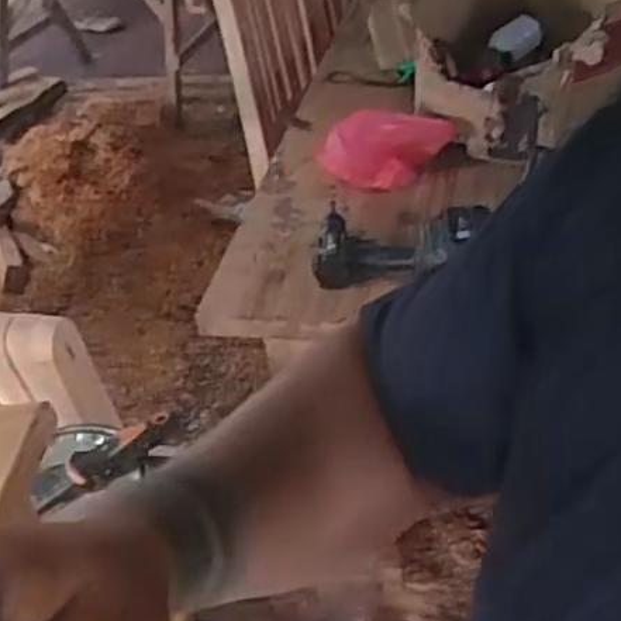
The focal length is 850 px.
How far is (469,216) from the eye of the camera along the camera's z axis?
1248mm

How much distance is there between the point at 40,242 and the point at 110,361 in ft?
1.64

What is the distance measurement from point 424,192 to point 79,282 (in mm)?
1338

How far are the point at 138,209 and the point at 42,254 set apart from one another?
380 millimetres

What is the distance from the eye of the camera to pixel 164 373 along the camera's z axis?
2.28 metres

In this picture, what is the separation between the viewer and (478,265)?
1.25 m

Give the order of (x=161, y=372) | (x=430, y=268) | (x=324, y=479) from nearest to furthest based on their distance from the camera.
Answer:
(x=324, y=479)
(x=430, y=268)
(x=161, y=372)

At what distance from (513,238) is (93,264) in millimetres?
1631

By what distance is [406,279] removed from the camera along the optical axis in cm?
126.7

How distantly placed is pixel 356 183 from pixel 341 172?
0.04m

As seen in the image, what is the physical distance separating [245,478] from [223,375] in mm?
1903

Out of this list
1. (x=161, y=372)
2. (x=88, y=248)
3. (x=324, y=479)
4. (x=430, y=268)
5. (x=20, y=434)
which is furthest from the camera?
(x=88, y=248)

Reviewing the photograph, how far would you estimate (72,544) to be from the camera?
0.27 meters

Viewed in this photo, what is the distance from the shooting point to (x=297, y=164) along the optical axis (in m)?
1.64

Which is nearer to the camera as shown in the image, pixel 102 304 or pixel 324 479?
pixel 324 479

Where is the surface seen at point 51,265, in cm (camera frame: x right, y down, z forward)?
(-75.9, -13.3, 251.2)

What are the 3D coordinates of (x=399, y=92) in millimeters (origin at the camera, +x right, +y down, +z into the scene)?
(204, -502, 1941)

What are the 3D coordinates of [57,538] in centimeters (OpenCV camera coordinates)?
(-7.8, 7.1, 26.8)

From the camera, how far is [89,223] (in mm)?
2680

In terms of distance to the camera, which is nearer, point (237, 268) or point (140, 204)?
point (237, 268)

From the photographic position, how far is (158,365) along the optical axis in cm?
230.4

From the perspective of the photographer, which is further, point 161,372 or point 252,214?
point 161,372

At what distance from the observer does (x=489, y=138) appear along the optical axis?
4.926 ft
